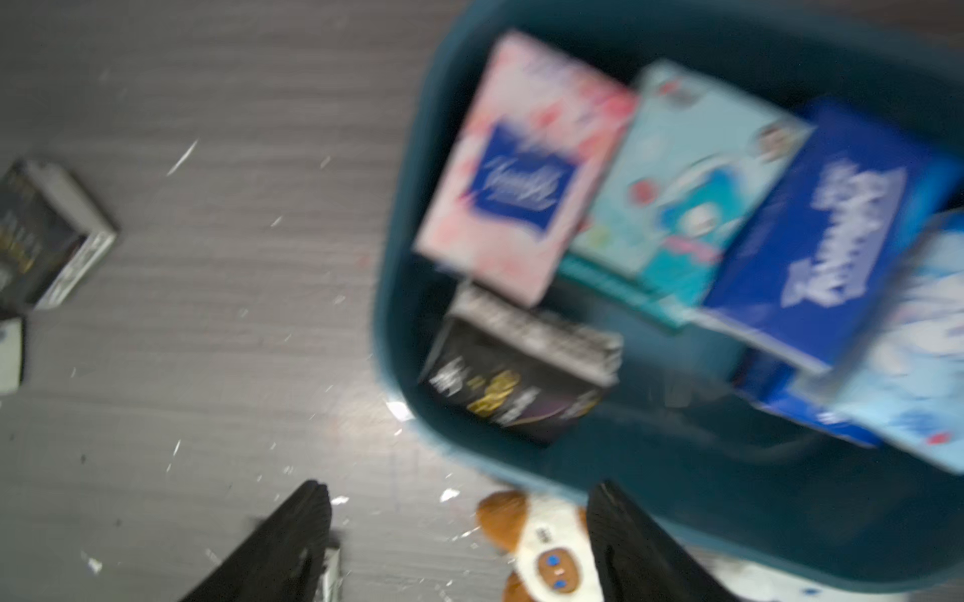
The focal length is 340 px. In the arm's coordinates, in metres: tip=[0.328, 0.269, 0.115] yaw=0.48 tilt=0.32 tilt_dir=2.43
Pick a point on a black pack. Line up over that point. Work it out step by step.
Black pack: at (511, 385)
Spot straight below the gripper: (484, 418)
Gap right in the image ≈ 0.011 m
Gap up in the image ≈ 0.016 m
Image right, in the arm's axes = (cos(yaw), sin(yaw)) = (cos(0.48), sin(0.48)) = (0.887, 0.462)
Image up, in the arm's axes = (-sin(yaw), cos(yaw)) = (-0.462, 0.887)
Move = gap right × image right + gap up × image up = 0.011 × (0.887, 0.462) + 0.016 × (-0.462, 0.887) = (0.002, 0.019) m
New position = tip + move = (0.328, 0.269) + (0.002, 0.019) = (0.330, 0.288) m
Length of the move = √(0.002² + 0.019²) = 0.019 m
Lined up already (within 0.02 m)? 0.019 < 0.02, so yes
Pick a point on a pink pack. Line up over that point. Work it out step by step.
Pink pack: at (522, 172)
Spot straight below the gripper: (484, 418)
Gap right in the image ≈ 0.013 m
Gap up in the image ≈ 0.087 m
Image right, in the arm's axes = (cos(yaw), sin(yaw)) = (cos(0.48), sin(0.48)) = (0.887, 0.462)
Image up, in the arm's axes = (-sin(yaw), cos(yaw)) = (-0.462, 0.887)
Move = gap right × image right + gap up × image up = 0.013 × (0.887, 0.462) + 0.087 × (-0.462, 0.887) = (-0.029, 0.083) m
New position = tip + move = (0.328, 0.269) + (-0.029, 0.083) = (0.299, 0.352) m
Length of the move = √((-0.029)² + 0.083²) = 0.088 m
Lined up already (within 0.02 m)? 0.088 ≥ 0.02, so no
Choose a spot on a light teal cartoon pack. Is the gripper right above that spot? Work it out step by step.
Light teal cartoon pack: at (678, 183)
Spot straight below the gripper: (484, 418)
Gap right in the image ≈ 0.064 m
Gap up in the image ≈ 0.083 m
Image right, in the arm's axes = (cos(yaw), sin(yaw)) = (cos(0.48), sin(0.48)) = (0.887, 0.462)
Image up, in the arm's axes = (-sin(yaw), cos(yaw)) = (-0.462, 0.887)
Move = gap right × image right + gap up × image up = 0.064 × (0.887, 0.462) + 0.083 × (-0.462, 0.887) = (0.018, 0.103) m
New position = tip + move = (0.328, 0.269) + (0.018, 0.103) = (0.346, 0.372) m
Length of the move = √(0.018² + 0.103²) = 0.105 m
Lined up (within 0.02 m)? 0.105 ≥ 0.02, so no
